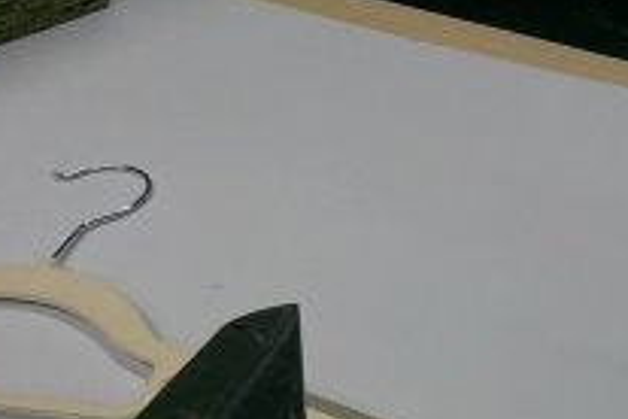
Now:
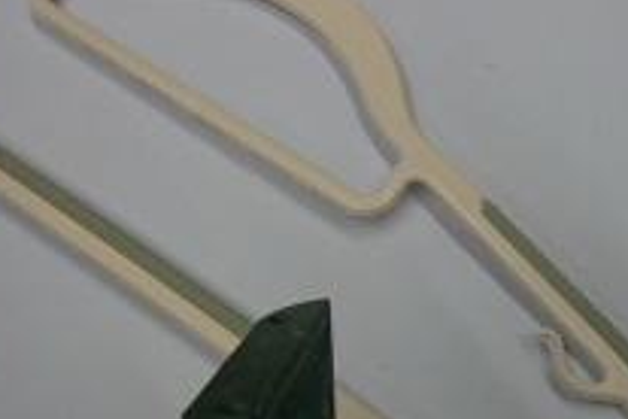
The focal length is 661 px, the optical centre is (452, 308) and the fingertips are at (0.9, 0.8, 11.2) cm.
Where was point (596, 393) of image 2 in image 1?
out of view
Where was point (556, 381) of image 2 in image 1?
out of view
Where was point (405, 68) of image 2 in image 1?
[141, 307]
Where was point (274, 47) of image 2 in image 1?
[12, 327]
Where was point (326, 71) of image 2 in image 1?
[67, 332]
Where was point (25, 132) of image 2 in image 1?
out of view
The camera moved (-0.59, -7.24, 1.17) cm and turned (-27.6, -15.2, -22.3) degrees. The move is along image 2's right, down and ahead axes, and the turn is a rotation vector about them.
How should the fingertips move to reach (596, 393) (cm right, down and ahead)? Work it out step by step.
In image 1: out of view, so can't triangulate
Depth by eye ~ 19.5 cm
Right of the camera = (x - centre x) * depth / focal length = (596 - 452) * 19.5 / 661 = 4.2 cm
Down from the camera = (y - centre y) * depth / focal length = (393 - 308) * 19.5 / 661 = 2.5 cm
Offset = (right, down, depth) - fingertips = (4.2, 2.5, 19.5) - (0.9, 0.8, 11.2) = (3.3, 1.7, 8.3) cm
Between the fingers? no
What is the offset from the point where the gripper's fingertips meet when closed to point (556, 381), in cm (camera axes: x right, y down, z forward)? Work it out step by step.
In image 1: out of view, so can't triangulate
Depth by eye ~ 20.0 cm
Right of the camera = (x - centre x) * depth / focal length = (556 - 452) * 20.0 / 661 = 3.1 cm
Down from the camera = (y - centre y) * depth / focal length = (381 - 308) * 20.0 / 661 = 2.2 cm
Offset = (right, down, depth) - fingertips = (3.1, 2.2, 20.0) - (0.9, 0.8, 11.2) = (2.2, 1.4, 8.8) cm
Between the fingers? no
